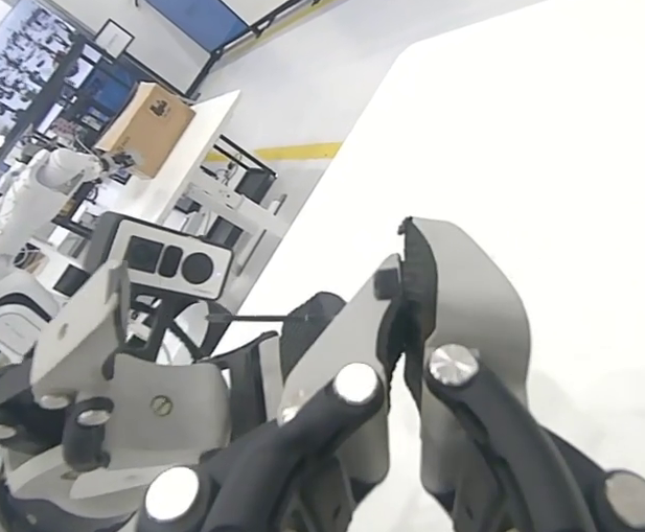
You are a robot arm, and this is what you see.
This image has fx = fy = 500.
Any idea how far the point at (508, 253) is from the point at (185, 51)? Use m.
5.243 meters

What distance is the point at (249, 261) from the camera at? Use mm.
2142 millimeters

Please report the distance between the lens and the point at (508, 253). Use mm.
343 millimeters

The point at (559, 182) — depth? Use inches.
13.2 inches

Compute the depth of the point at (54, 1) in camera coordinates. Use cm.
457.1 centimeters

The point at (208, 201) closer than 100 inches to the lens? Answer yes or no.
yes

